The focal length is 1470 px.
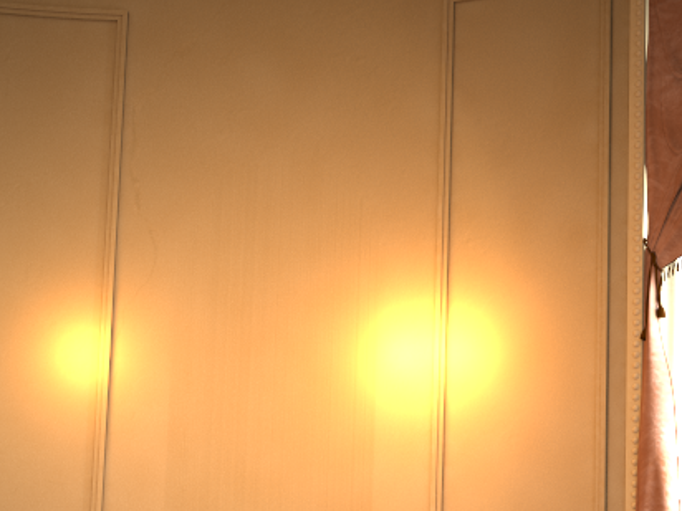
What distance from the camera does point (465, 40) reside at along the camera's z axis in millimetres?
5948

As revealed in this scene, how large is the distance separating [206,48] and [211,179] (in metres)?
0.56

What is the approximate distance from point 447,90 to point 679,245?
119 cm

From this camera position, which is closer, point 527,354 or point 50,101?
point 527,354

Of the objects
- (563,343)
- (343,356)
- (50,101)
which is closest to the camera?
(563,343)

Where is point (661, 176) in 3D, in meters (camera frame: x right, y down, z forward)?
(1.15, -0.28, 5.36)

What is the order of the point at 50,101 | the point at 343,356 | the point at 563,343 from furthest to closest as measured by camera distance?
1. the point at 50,101
2. the point at 343,356
3. the point at 563,343

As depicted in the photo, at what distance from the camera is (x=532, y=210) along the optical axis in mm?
5631

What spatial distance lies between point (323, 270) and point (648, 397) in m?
1.49

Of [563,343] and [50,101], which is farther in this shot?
[50,101]

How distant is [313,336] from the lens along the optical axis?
230 inches

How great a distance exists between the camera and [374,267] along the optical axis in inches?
230

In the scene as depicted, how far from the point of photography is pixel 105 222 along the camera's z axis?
6091 millimetres

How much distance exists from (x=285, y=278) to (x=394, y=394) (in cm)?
67

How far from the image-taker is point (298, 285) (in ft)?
19.4

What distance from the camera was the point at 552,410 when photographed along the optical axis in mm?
5383

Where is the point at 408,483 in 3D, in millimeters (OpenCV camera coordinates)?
(257, 872, 5571)

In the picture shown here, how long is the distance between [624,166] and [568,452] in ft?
3.51

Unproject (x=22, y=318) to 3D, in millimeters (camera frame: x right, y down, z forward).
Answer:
(-1286, 256, 5971)

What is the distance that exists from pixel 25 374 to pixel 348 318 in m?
1.32

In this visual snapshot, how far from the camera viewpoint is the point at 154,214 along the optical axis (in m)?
6.09

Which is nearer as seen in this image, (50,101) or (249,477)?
(249,477)

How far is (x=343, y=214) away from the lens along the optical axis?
5947 mm
